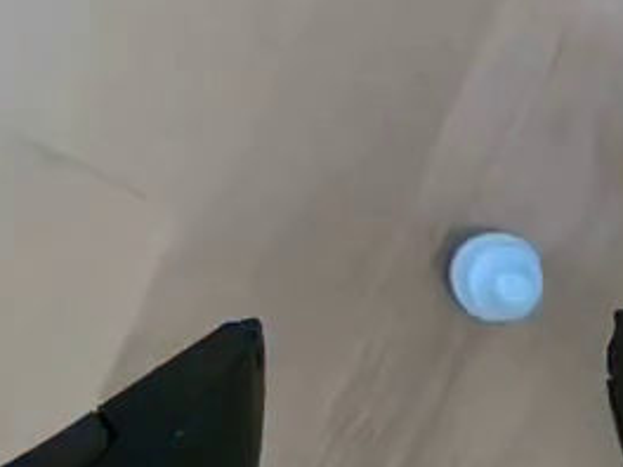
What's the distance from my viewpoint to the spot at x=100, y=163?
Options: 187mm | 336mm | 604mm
187mm
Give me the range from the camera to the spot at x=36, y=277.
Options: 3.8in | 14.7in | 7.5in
7.5in
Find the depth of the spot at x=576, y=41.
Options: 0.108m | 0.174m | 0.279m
0.174m
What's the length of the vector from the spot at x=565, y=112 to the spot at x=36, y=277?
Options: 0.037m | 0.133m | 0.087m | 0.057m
0.133m
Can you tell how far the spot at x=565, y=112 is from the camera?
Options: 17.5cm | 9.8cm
17.5cm
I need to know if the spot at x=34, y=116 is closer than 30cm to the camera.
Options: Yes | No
Yes
